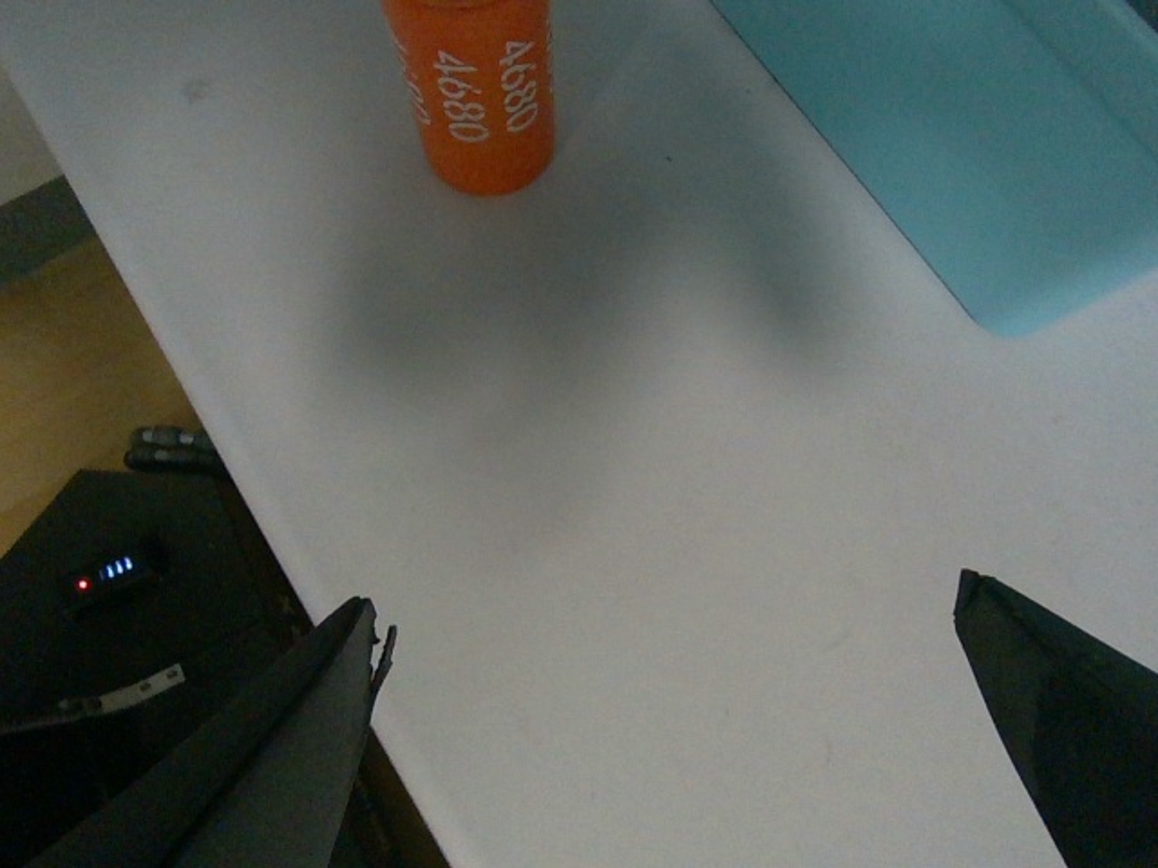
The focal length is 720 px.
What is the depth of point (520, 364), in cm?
23.7
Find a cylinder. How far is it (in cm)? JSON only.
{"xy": [473, 82], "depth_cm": 19.2}
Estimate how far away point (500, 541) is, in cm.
22.3
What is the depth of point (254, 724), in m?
0.072
